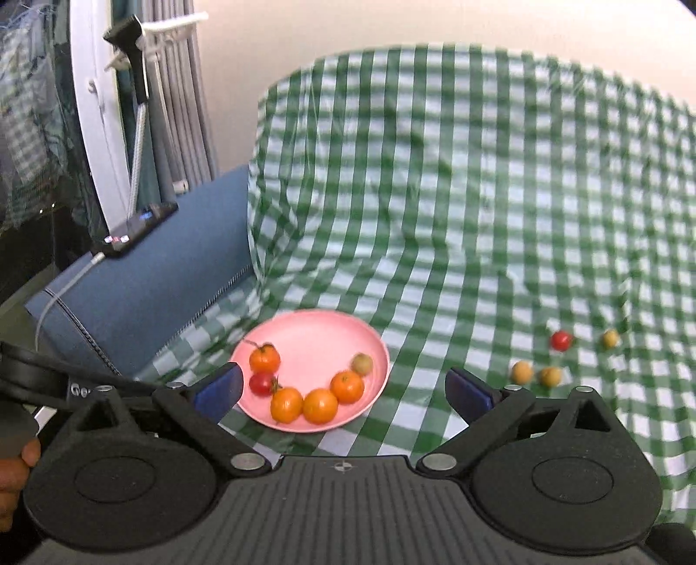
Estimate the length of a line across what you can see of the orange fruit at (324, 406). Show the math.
Physical span ≈ 3.8 cm
Edge pixels: (302, 406), (338, 406)
Span in the image = 338 - 302 = 36 px
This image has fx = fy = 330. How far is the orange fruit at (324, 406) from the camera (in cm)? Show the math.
Depth = focal length · physical span / span in the image = 330 · 3.8 / 36 = 34.8 cm
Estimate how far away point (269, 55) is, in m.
0.78
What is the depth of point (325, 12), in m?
0.66
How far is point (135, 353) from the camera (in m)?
0.34
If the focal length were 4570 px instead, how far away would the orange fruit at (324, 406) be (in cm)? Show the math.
Depth = focal length · physical span / span in the image = 4570 · 3.8 / 36 = 482.4 cm
